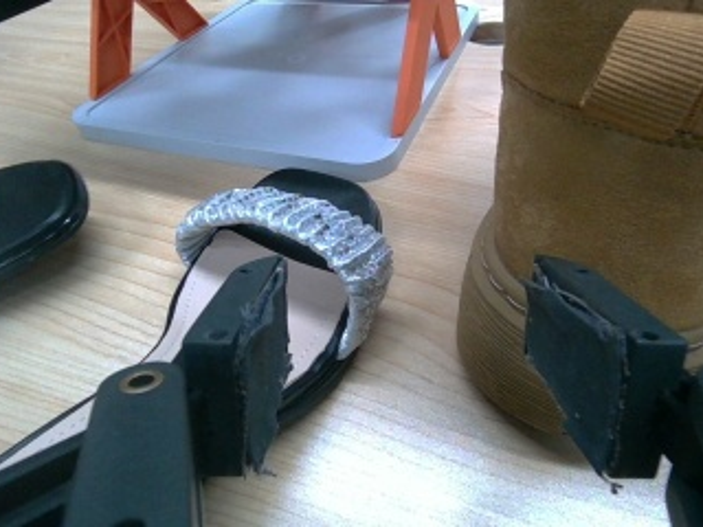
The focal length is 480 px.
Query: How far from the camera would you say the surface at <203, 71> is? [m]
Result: 0.372 metres.
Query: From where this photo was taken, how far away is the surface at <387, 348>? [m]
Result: 0.189 metres.
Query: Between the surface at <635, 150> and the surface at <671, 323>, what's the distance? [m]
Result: 0.041 metres.
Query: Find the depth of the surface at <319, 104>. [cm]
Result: 31.6 centimetres.
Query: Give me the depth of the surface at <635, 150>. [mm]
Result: 102 millimetres.
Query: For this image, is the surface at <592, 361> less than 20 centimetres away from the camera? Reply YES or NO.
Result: YES.
